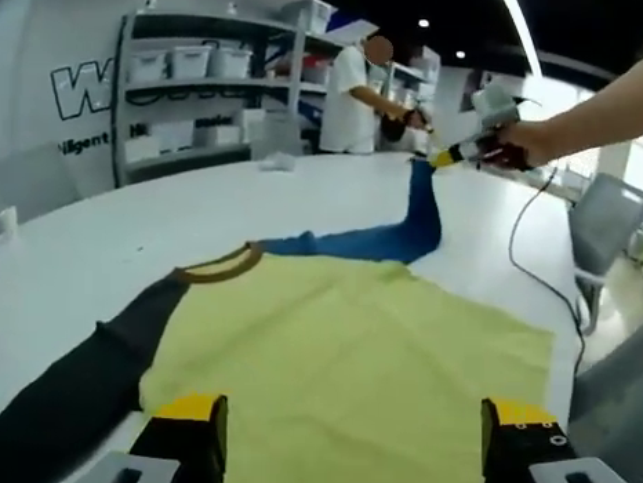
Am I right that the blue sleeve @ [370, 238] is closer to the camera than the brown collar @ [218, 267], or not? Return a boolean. false
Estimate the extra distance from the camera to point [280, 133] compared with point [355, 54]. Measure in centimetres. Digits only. 94
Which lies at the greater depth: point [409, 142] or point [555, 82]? point [555, 82]
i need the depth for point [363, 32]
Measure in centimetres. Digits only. 340
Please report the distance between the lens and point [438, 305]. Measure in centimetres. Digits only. 32
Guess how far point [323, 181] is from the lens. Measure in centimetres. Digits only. 88
